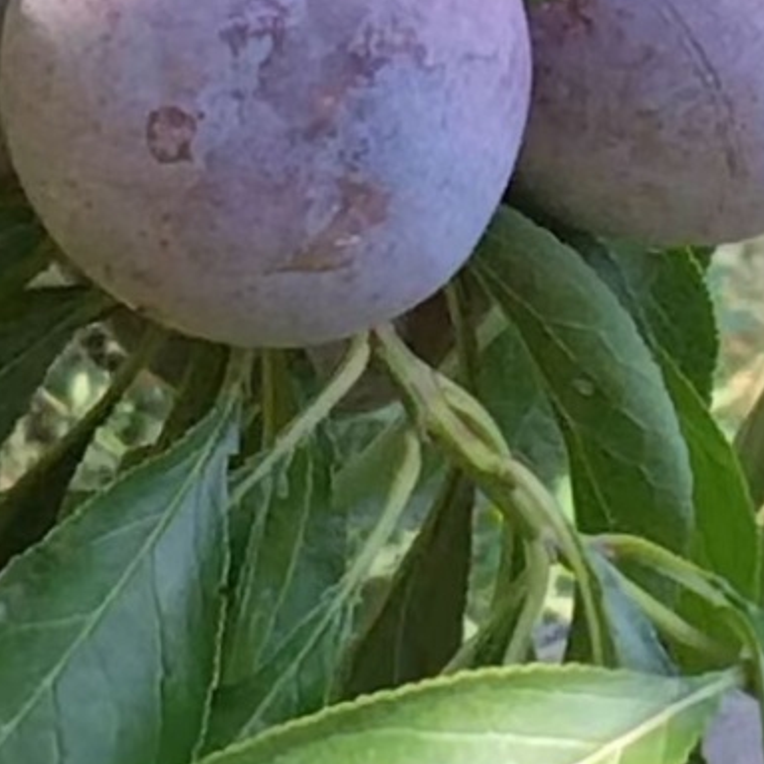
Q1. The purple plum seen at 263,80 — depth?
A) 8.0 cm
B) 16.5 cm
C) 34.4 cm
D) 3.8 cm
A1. C

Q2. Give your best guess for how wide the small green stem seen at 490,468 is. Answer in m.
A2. 0.004 m

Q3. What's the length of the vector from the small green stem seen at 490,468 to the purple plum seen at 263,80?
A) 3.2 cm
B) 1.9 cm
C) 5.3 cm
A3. C

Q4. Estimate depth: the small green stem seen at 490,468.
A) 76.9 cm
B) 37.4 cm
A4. B

